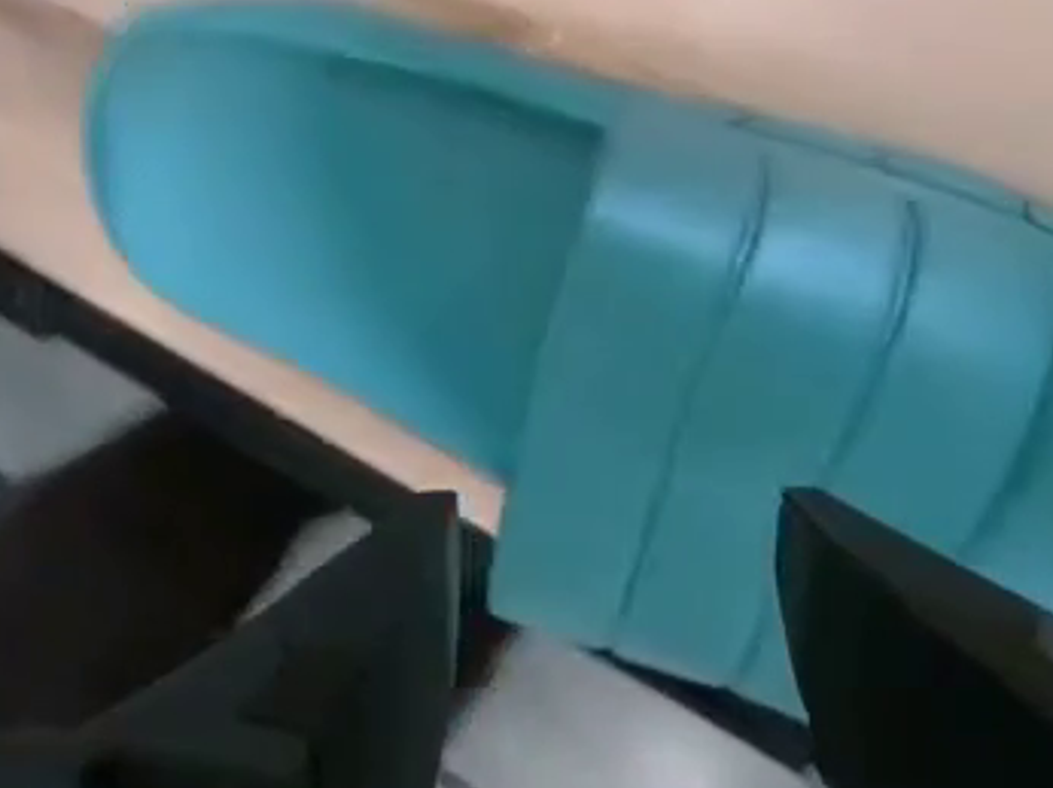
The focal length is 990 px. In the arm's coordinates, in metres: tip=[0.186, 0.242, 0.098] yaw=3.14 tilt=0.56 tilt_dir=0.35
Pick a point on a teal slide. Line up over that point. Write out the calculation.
Teal slide: pixel (695, 308)
Going straight down, the gripper lands at: (790, 318)
Offset right in the picture ≈ -0.014 m
Offset up in the picture ≈ 0.000 m
Picture right, in the arm's axes = (cos(yaw), sin(yaw)) = (cos(3.14), sin(3.14)) = (-1.000, 0.002)
Picture up, in the arm's axes = (-sin(yaw), cos(yaw)) = (-0.002, -1.000)
Move = offset right × picture right + offset up × picture up = -0.014 × (-1.000, 0.002) + 0.000 × (-0.002, -1.000) = (0.014, 0.000) m
Goal = tip + move = (0.186, 0.242) + (0.014, 0.000) = (0.200, 0.242) m
Distance to move = √(0.014² + 0.000²) = 0.014 m
Lined up before moving (within 0.02 m)? 0.014 < 0.02, so yes
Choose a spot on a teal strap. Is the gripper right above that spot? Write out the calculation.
Teal strap: pixel (677, 196)
Going straight down, the gripper lands at: (790, 318)
Offset right in the picture ≈ -0.021 m
Offset up in the picture ≈ 0.014 m
Picture right, in the arm's axes = (cos(yaw), sin(yaw)) = (cos(3.14), sin(3.14)) = (-1.000, 0.002)
Picture up, in the arm's axes = (-sin(yaw), cos(yaw)) = (-0.002, -1.000)
Move = offset right × picture right + offset up × picture up = -0.021 × (-1.000, 0.002) + 0.014 × (-0.002, -1.000) = (0.021, -0.014) m
Goal = tip + move = (0.186, 0.242) + (0.021, -0.014) = (0.207, 0.228) m
Distance to move = √(0.021² + (-0.014)²) = 0.025 m
Lined up (within 0.02 m)? 0.025 ≥ 0.02, so no
